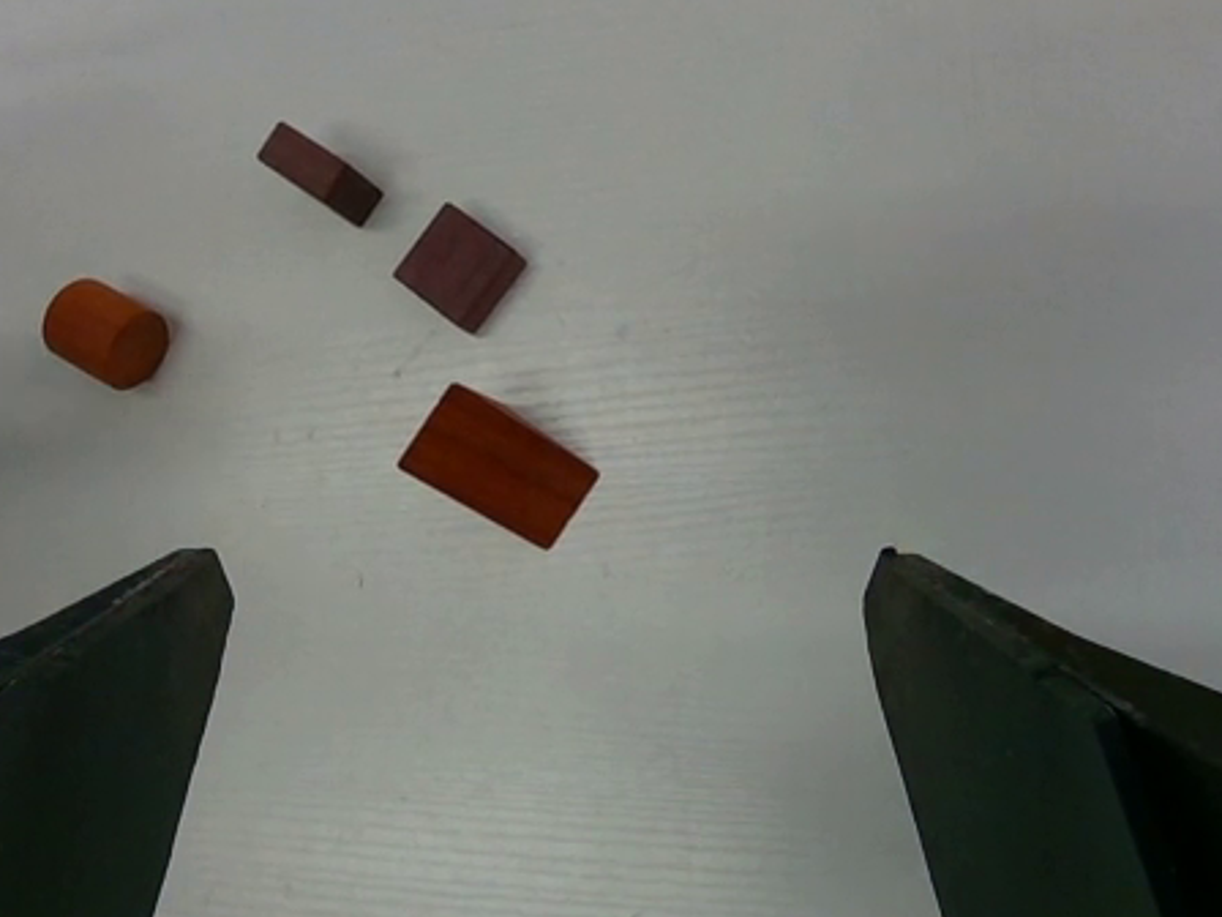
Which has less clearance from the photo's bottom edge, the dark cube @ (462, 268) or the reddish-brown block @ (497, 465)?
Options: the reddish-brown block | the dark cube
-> the reddish-brown block
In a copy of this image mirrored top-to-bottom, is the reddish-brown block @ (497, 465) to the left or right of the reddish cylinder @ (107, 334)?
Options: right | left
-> right
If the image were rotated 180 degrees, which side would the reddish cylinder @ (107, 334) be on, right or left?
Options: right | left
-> right
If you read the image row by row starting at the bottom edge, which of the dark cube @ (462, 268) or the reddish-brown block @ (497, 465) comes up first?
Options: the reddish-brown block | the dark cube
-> the reddish-brown block
